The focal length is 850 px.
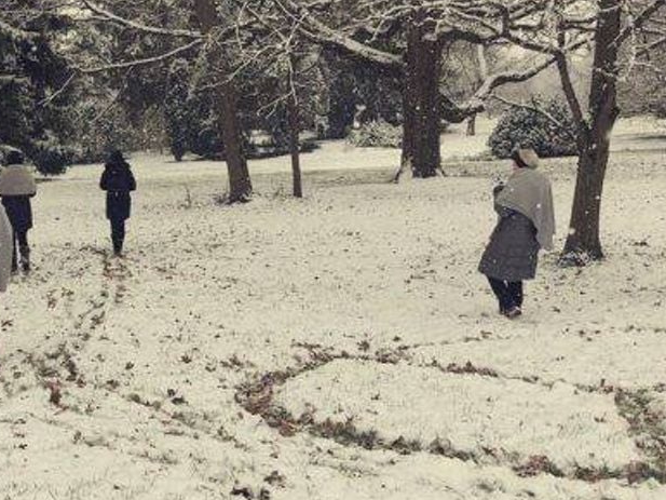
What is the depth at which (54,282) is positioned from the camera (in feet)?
38.4

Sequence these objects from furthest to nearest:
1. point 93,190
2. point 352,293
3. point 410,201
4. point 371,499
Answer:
point 93,190 > point 410,201 > point 352,293 > point 371,499

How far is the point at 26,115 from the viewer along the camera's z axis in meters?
28.9

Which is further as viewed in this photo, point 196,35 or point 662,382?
point 196,35

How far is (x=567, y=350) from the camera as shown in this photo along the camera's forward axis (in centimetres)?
834

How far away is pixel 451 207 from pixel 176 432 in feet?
44.7

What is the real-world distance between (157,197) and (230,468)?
20.1 m

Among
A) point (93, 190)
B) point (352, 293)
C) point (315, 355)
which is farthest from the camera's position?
point (93, 190)

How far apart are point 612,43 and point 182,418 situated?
9.17m

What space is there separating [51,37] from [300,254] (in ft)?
63.9

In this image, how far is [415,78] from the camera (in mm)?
23088

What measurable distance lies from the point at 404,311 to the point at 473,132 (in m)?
50.9

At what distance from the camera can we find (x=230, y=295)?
10935 mm

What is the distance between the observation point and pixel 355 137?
45982 millimetres

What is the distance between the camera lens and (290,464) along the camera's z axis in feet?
17.6

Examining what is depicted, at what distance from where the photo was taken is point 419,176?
2398cm

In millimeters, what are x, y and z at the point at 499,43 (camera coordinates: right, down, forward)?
(2851, -3600, 15286)

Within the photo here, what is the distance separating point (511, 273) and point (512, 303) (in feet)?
1.70

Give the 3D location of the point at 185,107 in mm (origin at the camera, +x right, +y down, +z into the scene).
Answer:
(-7497, -7246, 42478)

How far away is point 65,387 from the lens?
22.4ft

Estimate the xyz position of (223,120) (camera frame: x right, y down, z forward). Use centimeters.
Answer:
(-277, -330, 2140)

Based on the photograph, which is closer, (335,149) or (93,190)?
(93,190)

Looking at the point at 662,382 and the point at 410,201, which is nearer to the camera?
the point at 662,382
